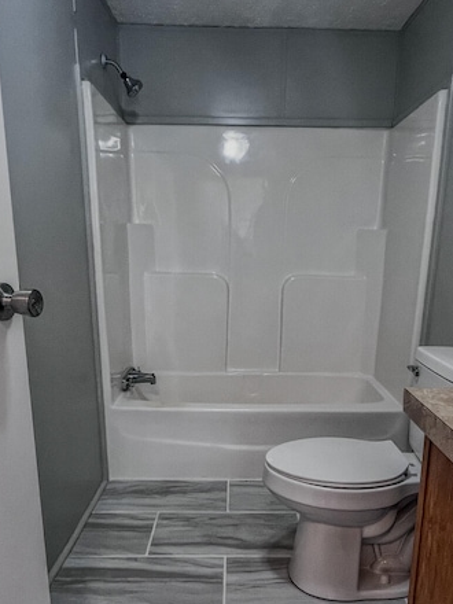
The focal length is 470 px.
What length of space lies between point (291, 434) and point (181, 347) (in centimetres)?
96

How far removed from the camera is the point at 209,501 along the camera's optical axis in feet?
6.85

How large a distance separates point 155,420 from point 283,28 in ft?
7.10

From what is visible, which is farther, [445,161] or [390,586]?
[445,161]

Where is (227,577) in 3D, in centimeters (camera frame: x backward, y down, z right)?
(-157, 102, 0)

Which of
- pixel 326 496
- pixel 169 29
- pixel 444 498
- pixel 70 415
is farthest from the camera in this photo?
pixel 169 29

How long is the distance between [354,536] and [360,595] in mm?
220

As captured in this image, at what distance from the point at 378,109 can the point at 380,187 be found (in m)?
0.41

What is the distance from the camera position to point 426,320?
2157mm

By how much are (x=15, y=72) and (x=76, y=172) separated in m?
0.53

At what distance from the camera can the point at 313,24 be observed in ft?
8.67

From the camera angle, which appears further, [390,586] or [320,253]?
[320,253]

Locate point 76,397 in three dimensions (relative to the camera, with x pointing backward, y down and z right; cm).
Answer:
(-192, 41, -62)

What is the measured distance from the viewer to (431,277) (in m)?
2.14

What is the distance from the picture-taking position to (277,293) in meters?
2.92

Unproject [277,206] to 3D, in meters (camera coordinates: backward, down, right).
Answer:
(-2.90, -0.54, 0.31)

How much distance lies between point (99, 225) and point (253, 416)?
1.16 metres

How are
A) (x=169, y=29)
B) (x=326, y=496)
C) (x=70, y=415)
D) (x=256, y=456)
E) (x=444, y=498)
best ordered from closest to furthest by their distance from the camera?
(x=444, y=498) → (x=326, y=496) → (x=70, y=415) → (x=256, y=456) → (x=169, y=29)

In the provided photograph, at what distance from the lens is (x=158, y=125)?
283 cm

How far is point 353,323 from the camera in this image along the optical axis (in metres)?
2.92

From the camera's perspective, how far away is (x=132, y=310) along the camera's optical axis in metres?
2.83

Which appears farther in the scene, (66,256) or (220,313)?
(220,313)

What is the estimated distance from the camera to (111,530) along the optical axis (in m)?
1.87
